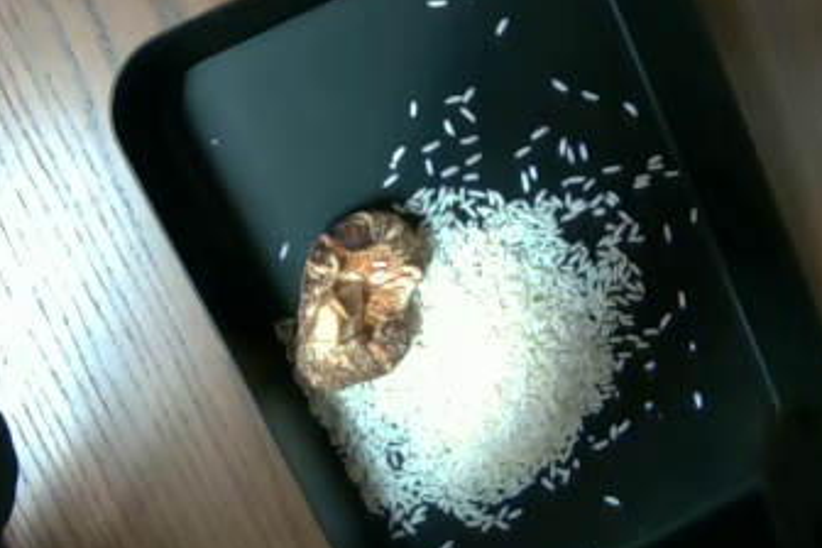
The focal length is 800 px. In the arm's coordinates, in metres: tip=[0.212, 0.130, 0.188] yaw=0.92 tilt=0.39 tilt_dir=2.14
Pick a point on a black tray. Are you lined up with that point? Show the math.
Black tray: pixel (262, 96)
Where the gripper would land: (310, 204)
Error right in the picture ≈ -0.017 m
Error up in the picture ≈ 0.039 m
Picture right, in the arm's axes = (cos(yaw), sin(yaw)) = (cos(0.92), sin(0.92)) = (0.606, 0.796)
Picture up, in the arm's axes = (-sin(yaw), cos(yaw)) = (-0.796, 0.606)
Move = error right · picture right + error up · picture up = -0.017 · (0.606, 0.796) + 0.039 · (-0.796, 0.606) = (-0.041, 0.010) m
Goal = tip + move = (0.212, 0.130) + (-0.041, 0.010) = (0.171, 0.140) m
Length of the move = √((-0.041)² + 0.010²) = 0.042 m
Lined up (within 0.02 m)? 0.042 ≥ 0.02, so no
